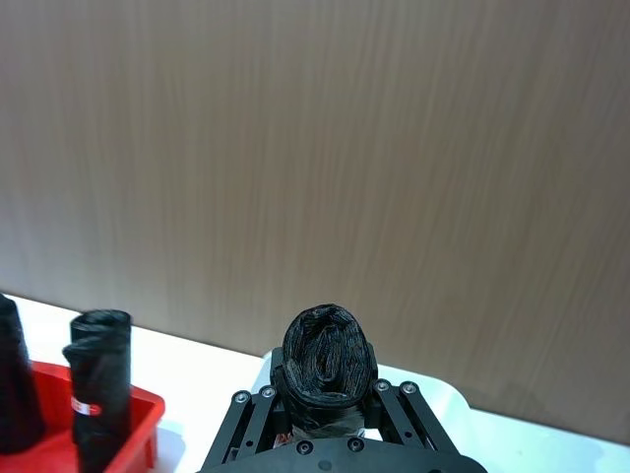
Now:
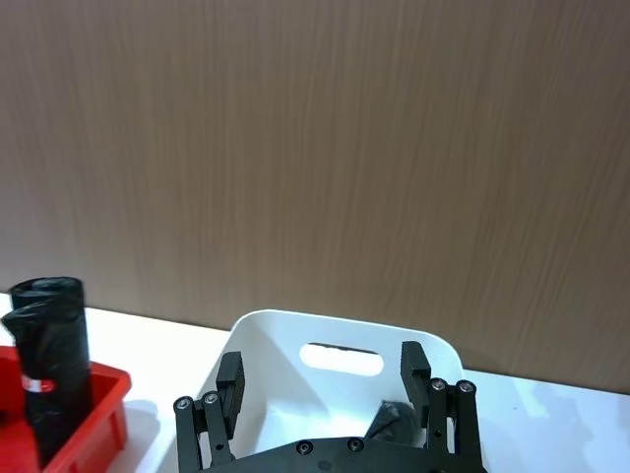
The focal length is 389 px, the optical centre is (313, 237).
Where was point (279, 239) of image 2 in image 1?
[304, 275]
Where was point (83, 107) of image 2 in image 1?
[131, 144]
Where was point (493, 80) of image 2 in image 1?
[517, 147]
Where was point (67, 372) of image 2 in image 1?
[112, 398]
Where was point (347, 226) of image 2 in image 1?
[370, 268]
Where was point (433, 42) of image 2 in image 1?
[462, 110]
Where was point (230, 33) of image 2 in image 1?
[274, 89]
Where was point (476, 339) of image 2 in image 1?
[486, 381]
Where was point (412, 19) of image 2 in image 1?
[445, 88]
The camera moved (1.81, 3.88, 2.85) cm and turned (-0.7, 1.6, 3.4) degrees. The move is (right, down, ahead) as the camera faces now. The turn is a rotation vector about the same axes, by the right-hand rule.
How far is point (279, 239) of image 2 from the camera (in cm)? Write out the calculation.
In image 1: (304, 275)
Lens distortion: small
With the camera's turn undone = (304, 275) rotated by (0.7, -1.6, -3.4) degrees = (295, 271)
Disparity in y = 271 - 239 = 32 px
Pixels from centre = 271 - 237 = 34 px
Depth = (focal length * move down - pixels from centre * move ahead) / disparity = (389 * 3.88 - 34 * 2.85) / 32 = (1509.32 - 96.9) / 32 = 1412.42 / 32 = 44.1 cm
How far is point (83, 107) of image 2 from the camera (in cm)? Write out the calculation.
In image 1: (131, 144)
Lens distortion: small
With the camera's turn undone = (131, 144) rotated by (0.7, -1.6, -3.4) degrees = (112, 149)
Disparity in y = 149 - 107 = 42 px
Pixels from centre = 149 - 237 = -88 px
Depth = (focal length * move down - pixels from centre * move ahead) / disparity = (389 * 3.88 - (-88) * 2.85) / 42 = (1509.32 - (-250.8)) / 42 = 1760.12 / 42 = 41.9 cm
